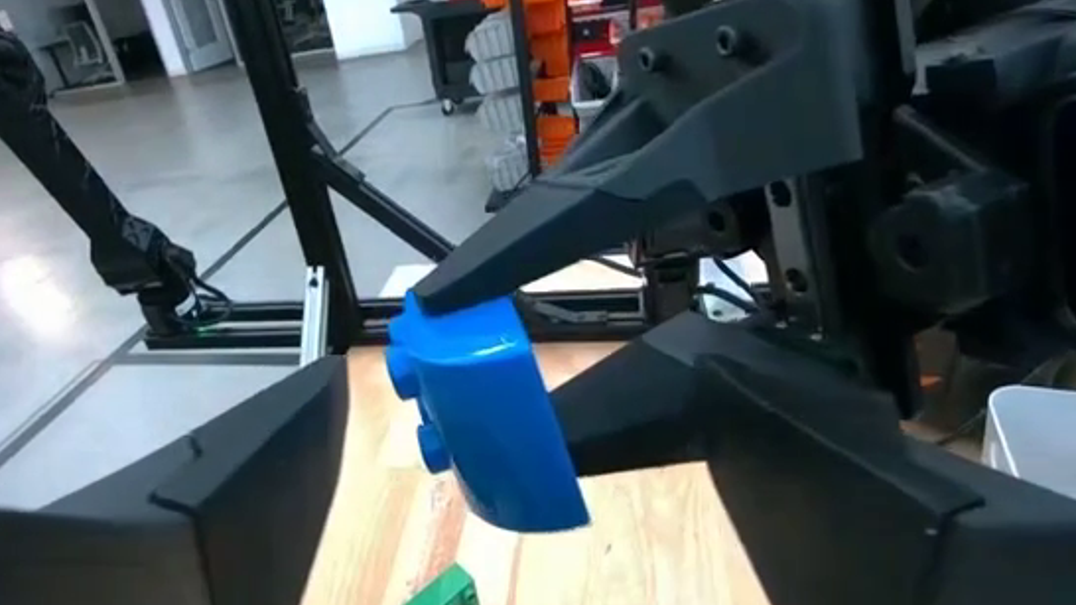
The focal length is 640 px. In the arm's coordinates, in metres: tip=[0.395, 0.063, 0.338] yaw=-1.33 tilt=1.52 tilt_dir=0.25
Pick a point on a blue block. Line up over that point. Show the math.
Blue block: at (464, 369)
Going straight down, the gripper lands at: (517, 379)
Error right in the picture: about -0.008 m
Error up in the picture: about -0.015 m
Picture right, in the arm's axes = (cos(yaw), sin(yaw)) = (cos(-1.33), sin(-1.33)) = (0.238, -0.971)
Picture up, in the arm's axes = (-sin(yaw), cos(yaw)) = (0.971, 0.238)
Move = error right * picture right + error up * picture up = -0.008 * (0.238, -0.971) + (-0.015) * (0.971, 0.238) = (-0.016, 0.004) m
Goal = tip + move = (0.395, 0.063) + (-0.016, 0.004) = (0.379, 0.067) m
Distance to move = sqrt((-0.016)^2 + 0.004^2) = 0.016 m
Lined up already (within 0.02 m)? 0.016 < 0.02, so yes
